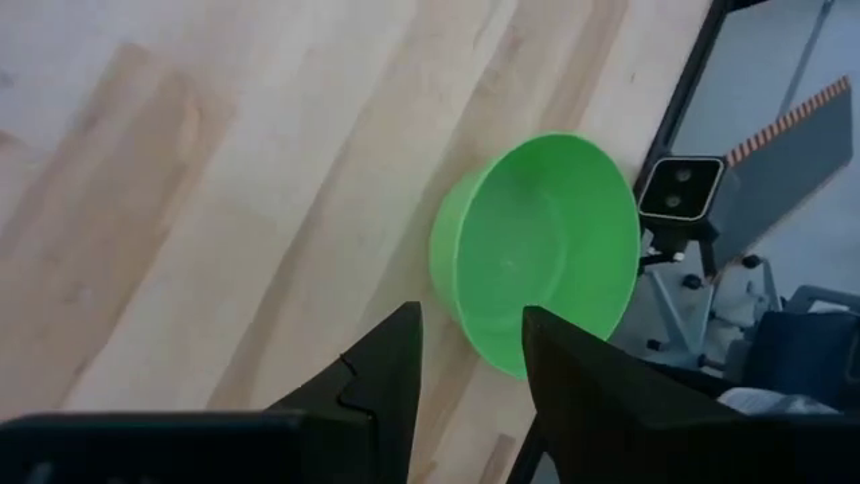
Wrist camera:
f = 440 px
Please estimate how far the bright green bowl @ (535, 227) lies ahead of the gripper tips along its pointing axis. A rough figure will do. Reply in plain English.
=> 17 cm in the pointing direction.
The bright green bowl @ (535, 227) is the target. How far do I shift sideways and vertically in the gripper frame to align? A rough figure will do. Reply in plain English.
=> Shift 5 cm to the right and 3 cm down.
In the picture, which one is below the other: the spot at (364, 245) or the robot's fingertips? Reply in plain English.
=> In the picture, the robot's fingertips are below the spot at (364, 245).
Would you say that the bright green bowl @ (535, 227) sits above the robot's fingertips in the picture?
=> Yes.
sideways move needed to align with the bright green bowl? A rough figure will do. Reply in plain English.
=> About 5 cm to the right.
